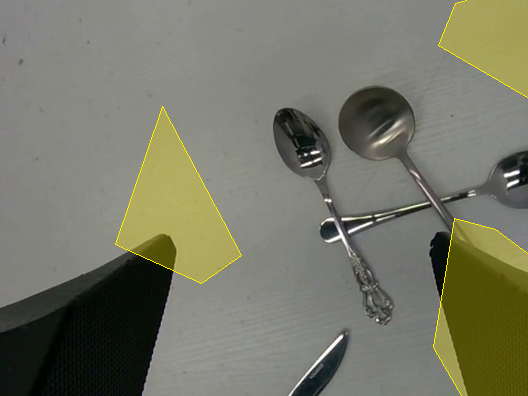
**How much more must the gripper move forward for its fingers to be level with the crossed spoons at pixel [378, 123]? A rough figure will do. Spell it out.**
twelve centimetres

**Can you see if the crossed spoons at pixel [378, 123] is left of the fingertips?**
no

